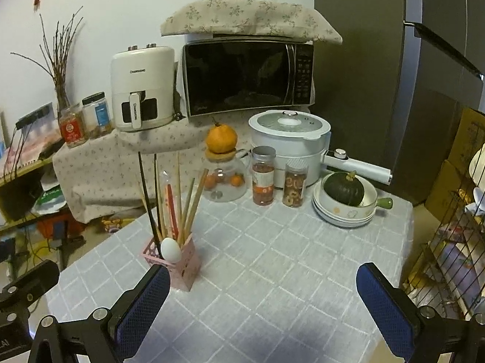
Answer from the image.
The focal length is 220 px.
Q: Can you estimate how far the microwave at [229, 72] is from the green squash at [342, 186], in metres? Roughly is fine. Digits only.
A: 0.49
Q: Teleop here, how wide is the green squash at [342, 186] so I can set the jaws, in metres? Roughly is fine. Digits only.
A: 0.10
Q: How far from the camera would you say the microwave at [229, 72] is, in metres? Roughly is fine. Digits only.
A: 0.62
